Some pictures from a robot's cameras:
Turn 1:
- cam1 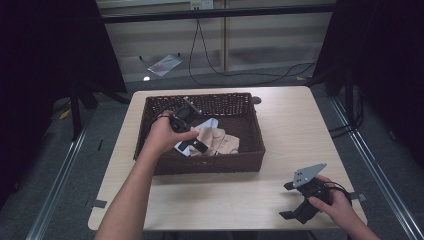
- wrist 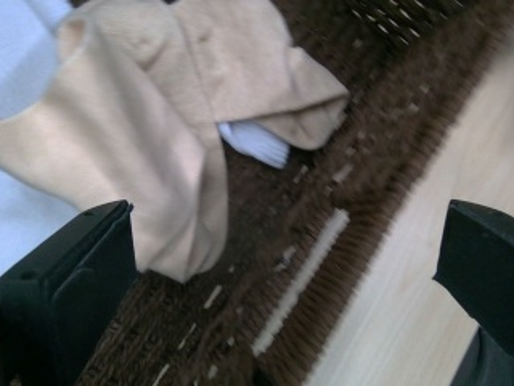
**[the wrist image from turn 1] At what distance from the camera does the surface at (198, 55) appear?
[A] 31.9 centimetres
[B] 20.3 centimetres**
B

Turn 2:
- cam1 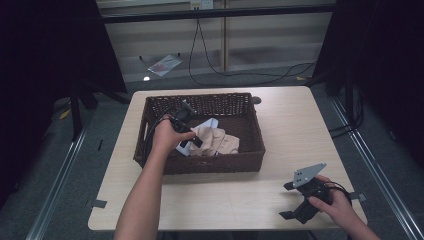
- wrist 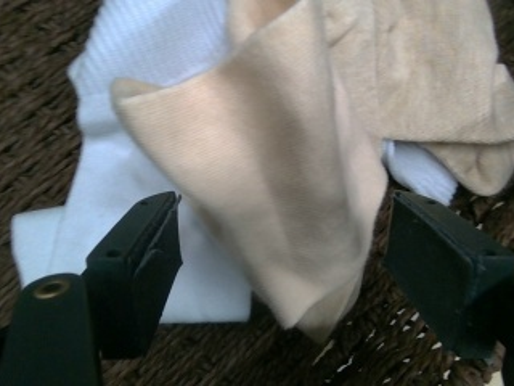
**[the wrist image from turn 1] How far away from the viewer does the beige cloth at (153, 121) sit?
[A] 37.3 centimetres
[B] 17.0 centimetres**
B

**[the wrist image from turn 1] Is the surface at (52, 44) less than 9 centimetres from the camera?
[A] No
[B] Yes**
A

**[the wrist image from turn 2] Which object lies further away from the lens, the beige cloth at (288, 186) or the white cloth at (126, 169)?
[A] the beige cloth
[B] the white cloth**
B

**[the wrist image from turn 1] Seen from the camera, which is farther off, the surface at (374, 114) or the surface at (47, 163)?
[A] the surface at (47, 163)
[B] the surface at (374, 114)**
B

